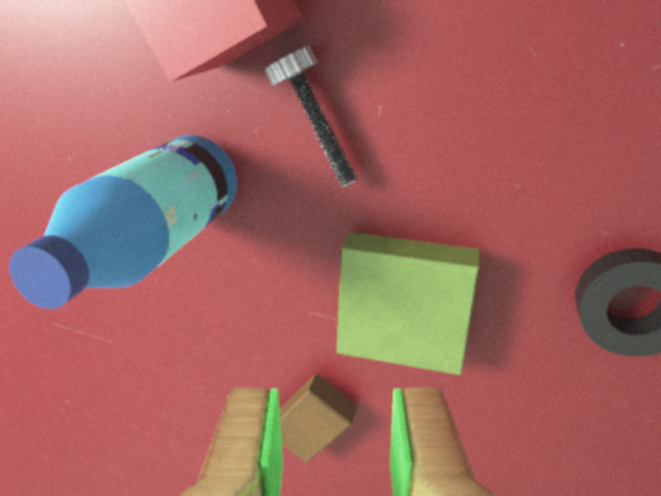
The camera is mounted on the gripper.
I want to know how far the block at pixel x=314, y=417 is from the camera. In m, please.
approximately 0.408 metres

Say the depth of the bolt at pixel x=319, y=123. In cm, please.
approximately 32.4 centimetres

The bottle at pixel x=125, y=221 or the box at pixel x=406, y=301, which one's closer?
the bottle

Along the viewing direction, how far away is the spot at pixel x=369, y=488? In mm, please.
approximately 453 millimetres

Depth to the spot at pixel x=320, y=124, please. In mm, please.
approximately 324 millimetres

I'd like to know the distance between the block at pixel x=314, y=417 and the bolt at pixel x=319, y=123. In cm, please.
approximately 20.9 centimetres

